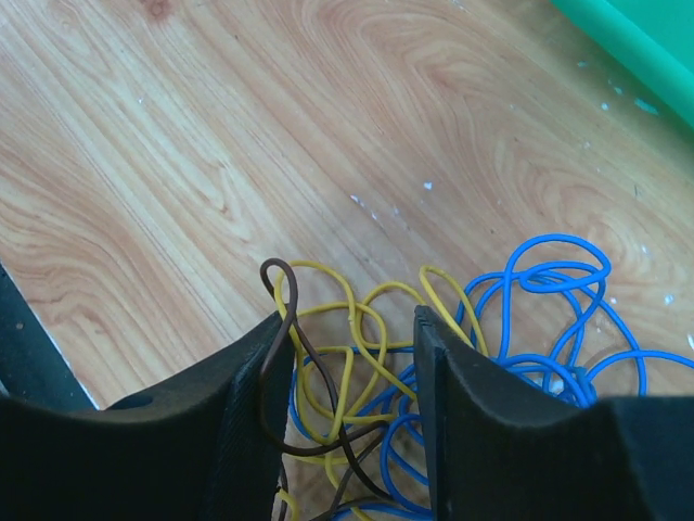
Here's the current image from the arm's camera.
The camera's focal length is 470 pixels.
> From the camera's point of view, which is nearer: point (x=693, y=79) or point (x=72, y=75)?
Point (x=693, y=79)
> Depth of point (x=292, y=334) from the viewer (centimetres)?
12.7 cm
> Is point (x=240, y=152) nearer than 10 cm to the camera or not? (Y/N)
N
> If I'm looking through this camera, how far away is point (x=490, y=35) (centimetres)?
16.9 cm
